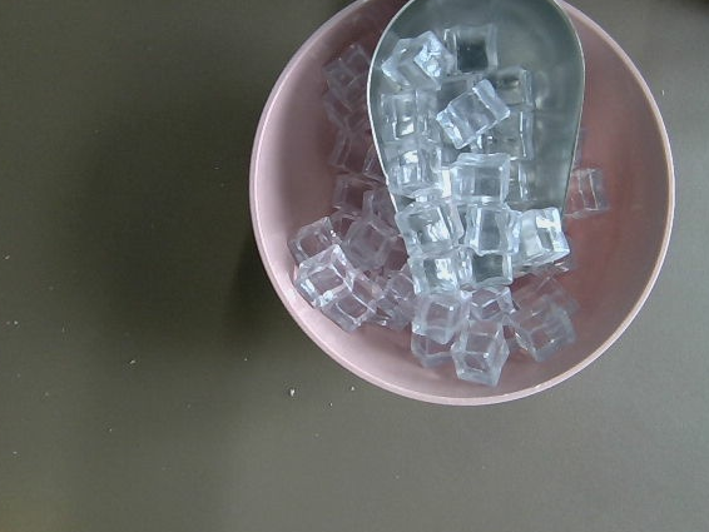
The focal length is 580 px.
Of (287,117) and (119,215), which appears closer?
(287,117)

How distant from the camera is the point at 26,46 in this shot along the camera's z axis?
13.61 inches

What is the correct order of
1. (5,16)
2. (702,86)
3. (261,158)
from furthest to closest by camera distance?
1. (702,86)
2. (5,16)
3. (261,158)

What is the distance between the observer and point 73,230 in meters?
0.348

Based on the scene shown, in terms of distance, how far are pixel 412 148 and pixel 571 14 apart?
9.7cm

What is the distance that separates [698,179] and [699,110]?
4.5cm

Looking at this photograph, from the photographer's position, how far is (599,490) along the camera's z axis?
37.5 cm

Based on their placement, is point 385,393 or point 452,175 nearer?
point 452,175

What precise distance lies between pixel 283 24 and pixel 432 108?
139 mm

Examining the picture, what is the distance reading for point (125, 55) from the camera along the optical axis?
13.79 inches

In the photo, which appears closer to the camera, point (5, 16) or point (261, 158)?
point (261, 158)

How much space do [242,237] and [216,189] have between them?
33 mm

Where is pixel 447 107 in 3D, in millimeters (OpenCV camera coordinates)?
(43, -74, 269)

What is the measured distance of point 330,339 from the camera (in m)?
0.274

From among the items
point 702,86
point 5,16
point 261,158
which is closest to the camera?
point 261,158

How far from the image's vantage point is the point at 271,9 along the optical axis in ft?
1.172

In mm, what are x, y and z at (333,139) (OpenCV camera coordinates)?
(-12, -73, 332)

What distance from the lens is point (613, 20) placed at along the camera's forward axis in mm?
374

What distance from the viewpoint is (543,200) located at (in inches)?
11.36

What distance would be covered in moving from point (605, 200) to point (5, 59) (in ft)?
1.180

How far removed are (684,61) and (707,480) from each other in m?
0.272

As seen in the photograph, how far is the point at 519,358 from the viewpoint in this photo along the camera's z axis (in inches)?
11.62

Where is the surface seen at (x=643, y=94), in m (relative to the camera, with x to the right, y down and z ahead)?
(0.137, -0.082, 0.277)
